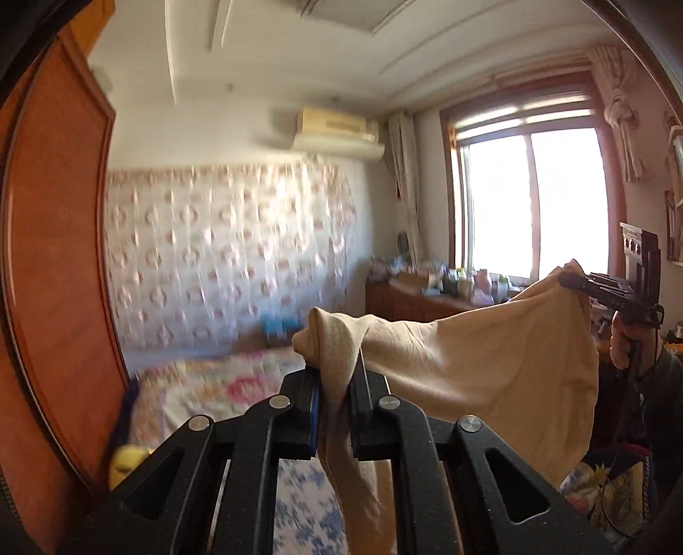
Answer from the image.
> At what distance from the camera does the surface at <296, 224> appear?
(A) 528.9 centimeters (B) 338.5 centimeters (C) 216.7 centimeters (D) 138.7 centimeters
C
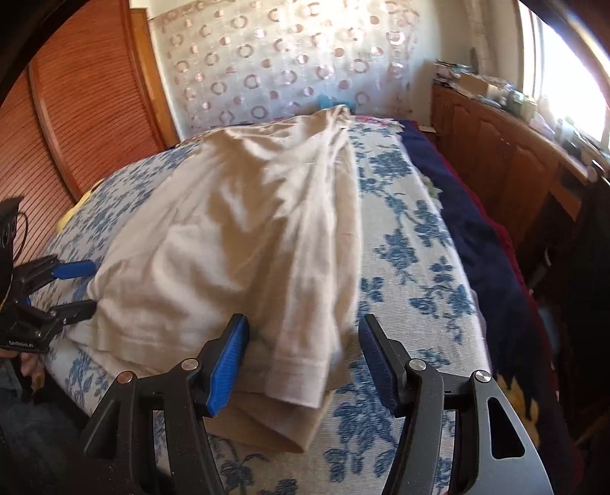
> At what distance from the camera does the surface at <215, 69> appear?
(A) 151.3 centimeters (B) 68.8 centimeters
A
